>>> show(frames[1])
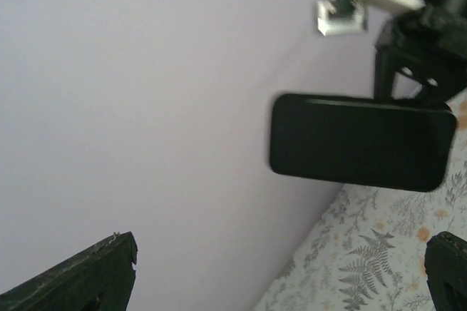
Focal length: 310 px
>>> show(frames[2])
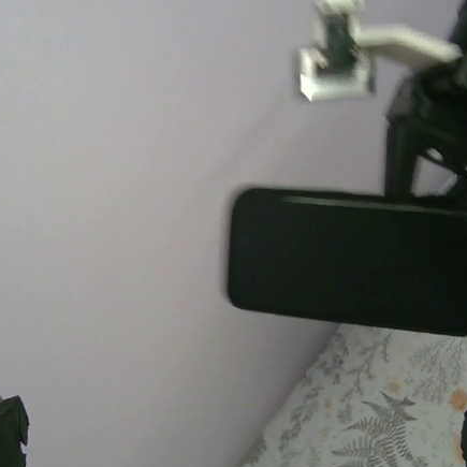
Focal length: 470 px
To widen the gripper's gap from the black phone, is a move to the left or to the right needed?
left
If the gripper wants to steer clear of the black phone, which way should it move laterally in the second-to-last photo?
left
